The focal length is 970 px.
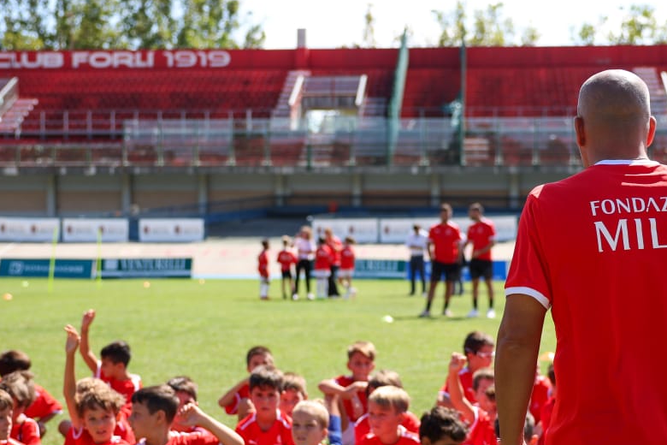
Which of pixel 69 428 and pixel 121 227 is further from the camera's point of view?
pixel 121 227

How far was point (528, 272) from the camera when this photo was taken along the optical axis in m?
2.61

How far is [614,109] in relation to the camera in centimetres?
273

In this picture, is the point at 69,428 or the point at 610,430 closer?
the point at 610,430

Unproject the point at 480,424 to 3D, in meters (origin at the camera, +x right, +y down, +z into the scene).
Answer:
(0.90, 1.24, 5.87)

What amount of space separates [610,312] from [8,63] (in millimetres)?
52938

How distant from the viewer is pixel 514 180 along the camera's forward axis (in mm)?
41130

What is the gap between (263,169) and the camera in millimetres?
41592

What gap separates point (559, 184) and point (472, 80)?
45.9 metres

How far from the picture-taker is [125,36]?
70616mm

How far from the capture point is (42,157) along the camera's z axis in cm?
4308

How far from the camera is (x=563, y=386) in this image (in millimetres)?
2612

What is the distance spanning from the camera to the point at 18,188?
146 ft

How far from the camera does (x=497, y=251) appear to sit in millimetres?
31963

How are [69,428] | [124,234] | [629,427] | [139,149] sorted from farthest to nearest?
[139,149] > [124,234] > [69,428] > [629,427]

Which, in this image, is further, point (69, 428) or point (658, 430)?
point (69, 428)

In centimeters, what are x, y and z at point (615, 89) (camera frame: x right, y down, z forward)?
(80, -38, 273)

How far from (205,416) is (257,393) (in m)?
1.06

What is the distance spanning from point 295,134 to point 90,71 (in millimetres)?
14708

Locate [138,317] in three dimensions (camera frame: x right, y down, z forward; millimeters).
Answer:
(-3407, 1661, 17200)

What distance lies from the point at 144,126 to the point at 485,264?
97.4 ft

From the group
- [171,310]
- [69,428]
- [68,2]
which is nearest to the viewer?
[69,428]

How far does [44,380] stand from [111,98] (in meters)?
39.8
